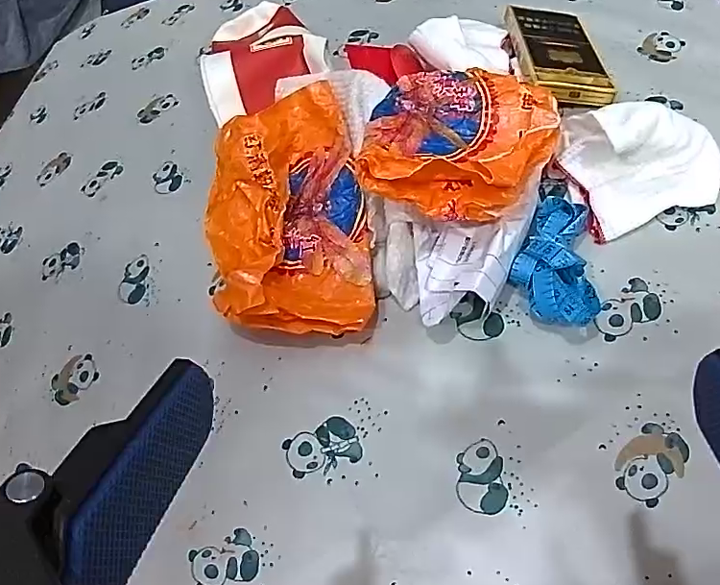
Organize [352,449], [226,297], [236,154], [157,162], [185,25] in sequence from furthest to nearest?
[185,25]
[157,162]
[236,154]
[226,297]
[352,449]

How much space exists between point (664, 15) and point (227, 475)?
0.42m

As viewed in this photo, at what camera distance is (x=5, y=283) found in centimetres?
37.1

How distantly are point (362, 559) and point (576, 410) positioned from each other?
0.365 ft

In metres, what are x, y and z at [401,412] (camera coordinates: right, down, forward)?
(0.018, 0.054, 0.263)

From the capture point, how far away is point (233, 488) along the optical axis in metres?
0.26

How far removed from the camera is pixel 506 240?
26.0 cm

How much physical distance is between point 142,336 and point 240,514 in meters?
0.12

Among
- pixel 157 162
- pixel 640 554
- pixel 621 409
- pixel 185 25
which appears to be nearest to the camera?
pixel 640 554

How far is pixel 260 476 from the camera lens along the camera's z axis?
0.26 metres

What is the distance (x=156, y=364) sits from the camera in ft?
1.01

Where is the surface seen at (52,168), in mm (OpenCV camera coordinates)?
(-257, -89, 433)

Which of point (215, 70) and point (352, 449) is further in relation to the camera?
point (215, 70)

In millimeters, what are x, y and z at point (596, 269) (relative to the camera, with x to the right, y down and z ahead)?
(116, -9, 275)

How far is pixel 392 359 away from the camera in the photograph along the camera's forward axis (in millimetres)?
277

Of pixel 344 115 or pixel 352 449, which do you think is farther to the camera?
pixel 344 115

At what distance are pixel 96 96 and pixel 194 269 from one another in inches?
10.14

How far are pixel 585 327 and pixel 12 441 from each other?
32.2cm

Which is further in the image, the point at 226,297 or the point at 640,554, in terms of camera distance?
the point at 226,297

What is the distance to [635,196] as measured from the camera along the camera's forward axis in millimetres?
272

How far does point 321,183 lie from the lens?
322 mm

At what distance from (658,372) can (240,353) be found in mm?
201

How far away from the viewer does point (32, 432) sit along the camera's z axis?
0.983 ft
